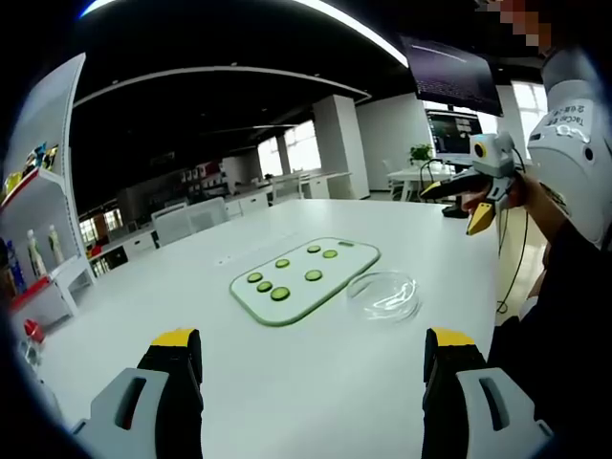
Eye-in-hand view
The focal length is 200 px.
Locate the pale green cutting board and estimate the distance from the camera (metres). (306, 277), 0.360 meters
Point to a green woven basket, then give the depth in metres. I can't see the green woven basket here.
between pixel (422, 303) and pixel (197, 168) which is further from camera Pixel (197, 168).
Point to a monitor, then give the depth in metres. (449, 129), 0.687 meters
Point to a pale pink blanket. I can't spot any pale pink blanket.
